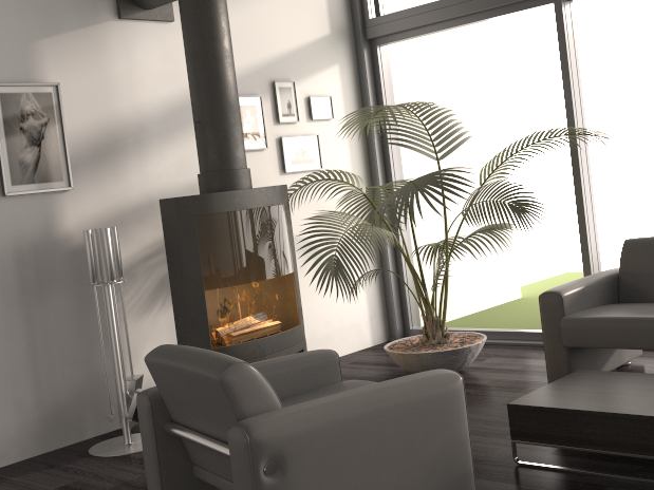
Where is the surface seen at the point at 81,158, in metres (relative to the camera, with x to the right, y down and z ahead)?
(-1.34, -0.47, 5.16)

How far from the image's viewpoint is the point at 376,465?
9.72 ft

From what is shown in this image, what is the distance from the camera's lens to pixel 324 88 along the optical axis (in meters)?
6.57

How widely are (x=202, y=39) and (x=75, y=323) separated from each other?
1.67 meters

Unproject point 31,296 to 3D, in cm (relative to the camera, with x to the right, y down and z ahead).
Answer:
(-153, 26, 491)

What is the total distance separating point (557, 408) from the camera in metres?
3.62

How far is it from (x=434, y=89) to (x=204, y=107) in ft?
9.62

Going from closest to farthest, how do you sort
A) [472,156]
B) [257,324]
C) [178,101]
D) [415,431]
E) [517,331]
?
[415,431], [257,324], [178,101], [517,331], [472,156]

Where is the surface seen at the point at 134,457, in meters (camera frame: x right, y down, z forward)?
(-0.94, 1.04, 4.63)

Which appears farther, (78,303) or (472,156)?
(472,156)

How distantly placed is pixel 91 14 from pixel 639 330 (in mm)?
3367

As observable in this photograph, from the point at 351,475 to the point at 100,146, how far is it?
297 centimetres

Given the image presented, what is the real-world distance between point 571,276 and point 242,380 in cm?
697

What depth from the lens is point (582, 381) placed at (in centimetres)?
398

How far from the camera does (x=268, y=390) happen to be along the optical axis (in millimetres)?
2944

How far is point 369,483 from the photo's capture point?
116 inches

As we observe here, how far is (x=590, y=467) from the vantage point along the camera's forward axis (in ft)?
12.0

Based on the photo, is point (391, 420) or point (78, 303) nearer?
point (391, 420)

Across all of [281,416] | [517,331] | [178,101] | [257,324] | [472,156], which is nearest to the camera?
[281,416]

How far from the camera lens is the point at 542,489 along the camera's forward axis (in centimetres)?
347

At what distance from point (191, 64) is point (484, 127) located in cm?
359

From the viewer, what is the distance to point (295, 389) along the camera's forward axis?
12.2 feet
